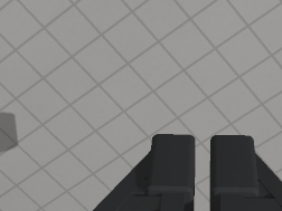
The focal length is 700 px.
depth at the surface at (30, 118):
164 millimetres.
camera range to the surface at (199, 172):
167 millimetres.
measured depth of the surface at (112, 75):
156 millimetres.
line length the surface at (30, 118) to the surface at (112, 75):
23 millimetres.
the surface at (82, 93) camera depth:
159 millimetres.
